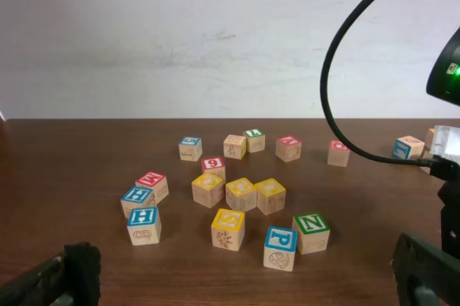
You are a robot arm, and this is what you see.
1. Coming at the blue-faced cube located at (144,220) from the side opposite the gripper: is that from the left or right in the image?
Left
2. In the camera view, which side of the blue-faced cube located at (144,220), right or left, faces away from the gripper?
Left
